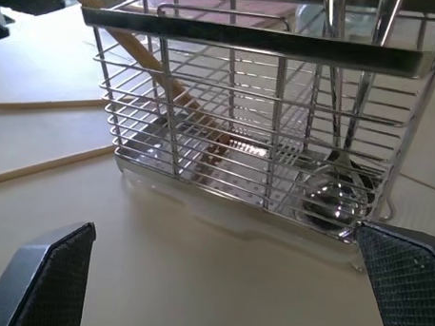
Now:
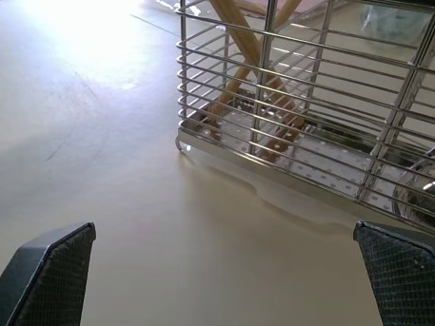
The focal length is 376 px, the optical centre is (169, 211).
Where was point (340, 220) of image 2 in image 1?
[255, 227]
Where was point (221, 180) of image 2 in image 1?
[157, 197]
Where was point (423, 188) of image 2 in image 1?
[318, 195]
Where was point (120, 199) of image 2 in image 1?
[66, 222]
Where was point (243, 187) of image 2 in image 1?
[176, 203]
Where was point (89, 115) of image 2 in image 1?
[42, 145]
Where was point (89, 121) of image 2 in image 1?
[41, 150]
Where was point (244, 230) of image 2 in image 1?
[173, 242]
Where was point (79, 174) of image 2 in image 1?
[30, 202]
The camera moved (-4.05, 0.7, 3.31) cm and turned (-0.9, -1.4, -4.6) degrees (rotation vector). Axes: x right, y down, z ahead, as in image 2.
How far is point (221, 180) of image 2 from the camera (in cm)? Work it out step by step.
Same point in image 1: (157, 197)
Lens distortion: small
With the camera's turn undone = (157, 197) rotated by (0.9, 1.4, 4.6) degrees = (168, 191)
Shift in x = 168 − 221 = -53 px
Pixels from centre = 168 − 169 = -1 px
Depth = (focal length × move right − pixels from centre × move ahead) / shift = (376 × (-4.05) − (-1) × 3.31) / (-53) = (-1522.8 − (-3.31)) / (-53) = -1519.49 / (-53) = 28.7 cm
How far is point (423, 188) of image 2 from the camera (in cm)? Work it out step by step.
Same point in image 1: (318, 195)
Lens distortion: small
With the camera's turn undone = (318, 195) rotated by (0.9, 1.4, 4.6) degrees = (330, 201)
Shift in x = 330 − 423 = -93 px
Pixels from centre = 330 − 169 = 161 px
Depth = (focal length × move right − pixels from centre × move ahead) / shift = (376 × (-4.05) − 161 × 3.31) / (-93) = (-1522.8 − 532.91) / (-93) = -2055.71 / (-93) = 22.1 cm
